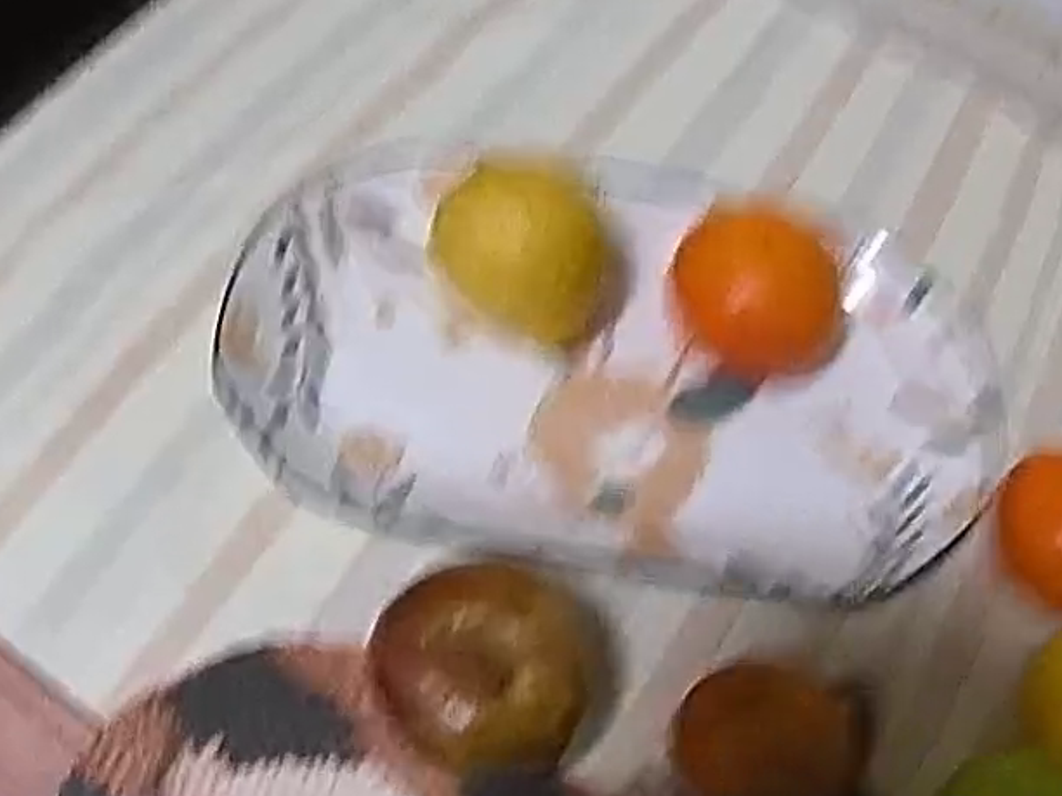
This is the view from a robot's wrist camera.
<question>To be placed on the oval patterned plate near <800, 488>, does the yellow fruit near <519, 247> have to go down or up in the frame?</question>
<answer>down</answer>
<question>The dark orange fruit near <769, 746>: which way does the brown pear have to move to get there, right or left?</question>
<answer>right</answer>
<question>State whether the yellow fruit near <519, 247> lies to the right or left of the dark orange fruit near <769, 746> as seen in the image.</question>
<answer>left</answer>
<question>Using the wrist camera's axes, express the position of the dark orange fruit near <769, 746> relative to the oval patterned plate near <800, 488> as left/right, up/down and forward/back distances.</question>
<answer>left: 1.4in; down: 2.9in; back: 3.1in</answer>
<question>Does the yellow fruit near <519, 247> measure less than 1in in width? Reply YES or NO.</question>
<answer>NO</answer>
